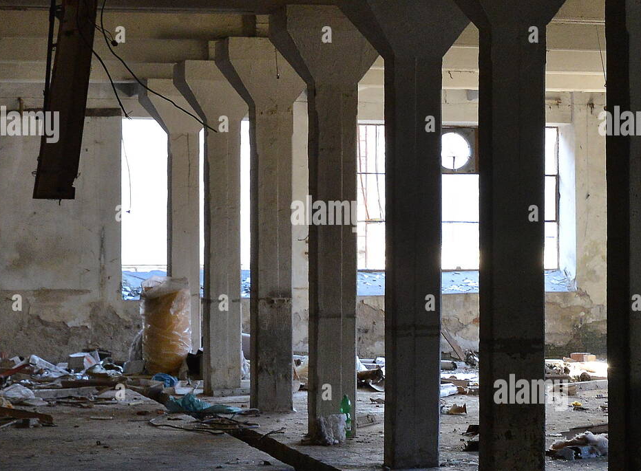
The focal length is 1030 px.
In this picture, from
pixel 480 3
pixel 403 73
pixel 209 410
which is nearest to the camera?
pixel 480 3

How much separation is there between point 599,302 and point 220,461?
12.8 meters

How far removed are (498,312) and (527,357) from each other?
365 millimetres

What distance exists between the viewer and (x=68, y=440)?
10.0m

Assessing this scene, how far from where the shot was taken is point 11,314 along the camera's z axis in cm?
1754

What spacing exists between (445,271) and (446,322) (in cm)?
102

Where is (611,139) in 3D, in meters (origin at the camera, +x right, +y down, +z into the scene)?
(1.66, -0.54, 5.85)

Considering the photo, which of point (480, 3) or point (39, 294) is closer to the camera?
point (480, 3)

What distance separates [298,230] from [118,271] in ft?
10.6

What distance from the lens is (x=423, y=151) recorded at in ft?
27.2

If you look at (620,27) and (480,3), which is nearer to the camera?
(620,27)

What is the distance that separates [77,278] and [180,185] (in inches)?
114

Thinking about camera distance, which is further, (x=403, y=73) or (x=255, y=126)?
(x=255, y=126)

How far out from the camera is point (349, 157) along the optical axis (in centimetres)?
1038

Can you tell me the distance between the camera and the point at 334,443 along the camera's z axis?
32.0 feet

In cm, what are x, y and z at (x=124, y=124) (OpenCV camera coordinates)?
(-359, -203, 1891)

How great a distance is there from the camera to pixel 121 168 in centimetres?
1819

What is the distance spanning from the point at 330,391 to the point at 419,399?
2216 millimetres

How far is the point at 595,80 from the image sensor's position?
672 inches

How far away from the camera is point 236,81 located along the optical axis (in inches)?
480

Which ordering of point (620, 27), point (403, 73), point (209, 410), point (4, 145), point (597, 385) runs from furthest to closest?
point (4, 145)
point (597, 385)
point (209, 410)
point (403, 73)
point (620, 27)

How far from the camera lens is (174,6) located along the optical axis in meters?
10.4

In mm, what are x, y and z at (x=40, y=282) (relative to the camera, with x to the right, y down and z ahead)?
(-4799, 816, 17699)
